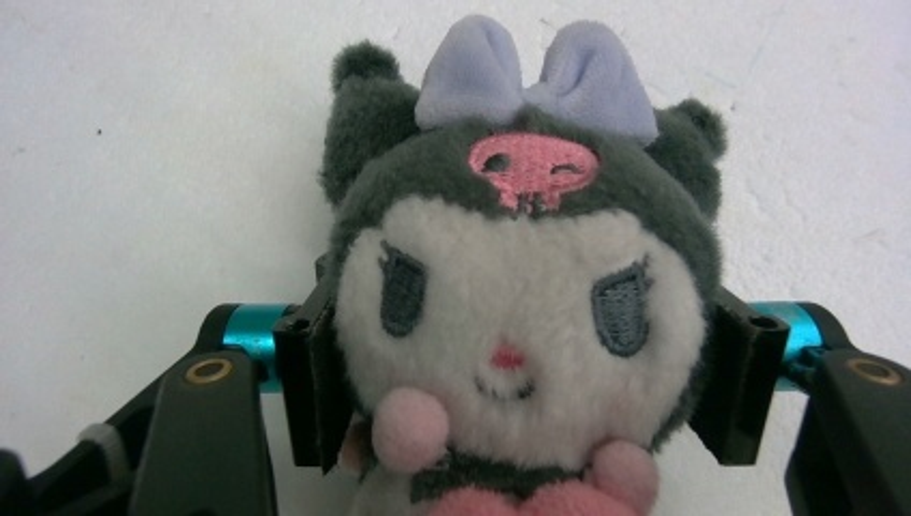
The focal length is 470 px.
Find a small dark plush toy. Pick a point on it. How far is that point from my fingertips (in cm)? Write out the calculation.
Where the fingertips would meet: pixel (491, 284), depth ≈ 11.2 cm
Small dark plush toy: pixel (523, 254), depth ≈ 5.6 cm
Ahead = object depth - fingertip depth = 5.6 - 11.2 = -5.6 cm
Right of the fingertips ≈ -0.1 cm
Down from the fingertips ≈ -0.7 cm
Straight-line distance = √(ahead² + right² + down²) = √((-5.6)² + (-0.1)² + (-0.7)²) = 5.6 cm
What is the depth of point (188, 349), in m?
0.106
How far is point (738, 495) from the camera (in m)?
0.104
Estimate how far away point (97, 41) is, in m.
0.134
